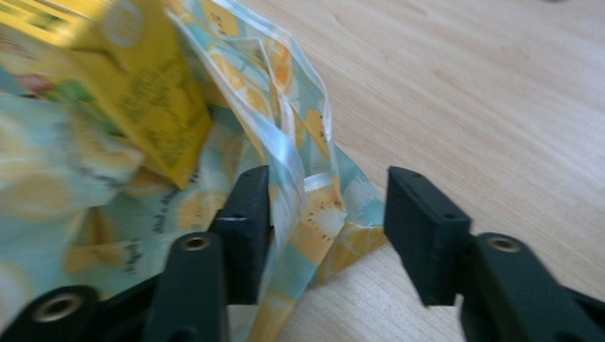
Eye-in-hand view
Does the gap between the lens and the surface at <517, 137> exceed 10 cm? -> Yes.
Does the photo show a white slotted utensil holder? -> No.
